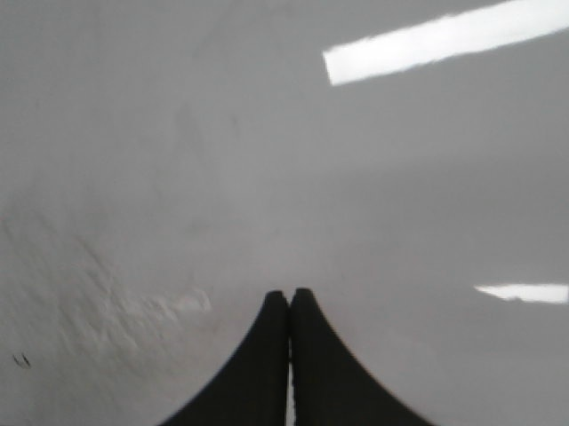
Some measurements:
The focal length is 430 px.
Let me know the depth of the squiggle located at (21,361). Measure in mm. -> 316 mm.
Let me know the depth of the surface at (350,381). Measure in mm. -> 73 mm.
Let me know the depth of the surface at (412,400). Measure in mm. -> 227 mm.
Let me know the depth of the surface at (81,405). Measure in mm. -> 296 mm.
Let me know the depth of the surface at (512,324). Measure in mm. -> 215 mm.
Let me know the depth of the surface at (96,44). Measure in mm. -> 322 mm.
